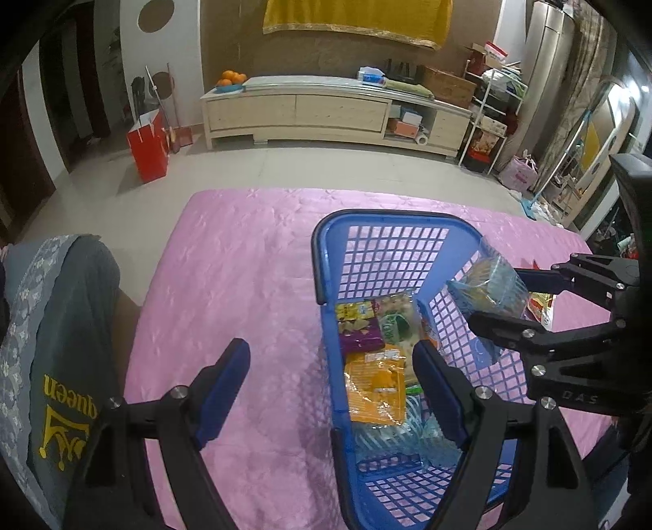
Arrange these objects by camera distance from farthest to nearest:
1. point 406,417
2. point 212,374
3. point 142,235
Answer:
point 142,235
point 406,417
point 212,374

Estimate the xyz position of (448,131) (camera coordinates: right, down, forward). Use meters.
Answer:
(0.794, -0.955, 1.341)

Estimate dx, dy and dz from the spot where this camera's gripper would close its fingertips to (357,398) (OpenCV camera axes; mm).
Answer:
(25, 80, 78)

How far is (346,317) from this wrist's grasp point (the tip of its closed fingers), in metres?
0.141

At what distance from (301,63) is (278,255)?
5.326 ft

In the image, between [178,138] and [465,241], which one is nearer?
[465,241]

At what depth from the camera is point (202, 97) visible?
1044 mm

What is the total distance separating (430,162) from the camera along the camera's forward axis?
57.72 inches

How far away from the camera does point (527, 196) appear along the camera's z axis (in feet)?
4.681

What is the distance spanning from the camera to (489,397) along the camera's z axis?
0.212ft

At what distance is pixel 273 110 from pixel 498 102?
1.452 meters

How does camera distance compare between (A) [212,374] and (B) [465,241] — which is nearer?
(A) [212,374]

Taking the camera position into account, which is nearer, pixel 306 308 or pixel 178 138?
pixel 306 308

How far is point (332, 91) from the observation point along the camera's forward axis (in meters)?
1.131

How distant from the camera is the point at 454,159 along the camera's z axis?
1528mm

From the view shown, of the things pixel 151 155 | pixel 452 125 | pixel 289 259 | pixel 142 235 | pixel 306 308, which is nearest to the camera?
pixel 306 308

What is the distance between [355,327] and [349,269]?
0.062 metres

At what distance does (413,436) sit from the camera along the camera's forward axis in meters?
0.191

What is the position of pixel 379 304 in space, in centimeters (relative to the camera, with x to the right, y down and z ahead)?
(5.9, 3.7, 29.3)

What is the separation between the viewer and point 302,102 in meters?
1.174

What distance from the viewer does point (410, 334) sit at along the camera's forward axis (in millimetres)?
262

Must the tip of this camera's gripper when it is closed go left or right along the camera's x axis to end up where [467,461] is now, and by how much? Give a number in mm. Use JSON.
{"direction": "right", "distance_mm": 36}

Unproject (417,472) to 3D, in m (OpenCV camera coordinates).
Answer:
(0.090, 0.202, 0.183)

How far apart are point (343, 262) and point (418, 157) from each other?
1547mm

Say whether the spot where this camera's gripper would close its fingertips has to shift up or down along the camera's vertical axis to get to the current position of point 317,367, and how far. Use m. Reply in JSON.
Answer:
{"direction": "down", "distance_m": 0.067}

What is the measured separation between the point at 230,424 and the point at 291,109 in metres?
1.488

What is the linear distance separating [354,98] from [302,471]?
1.560 meters
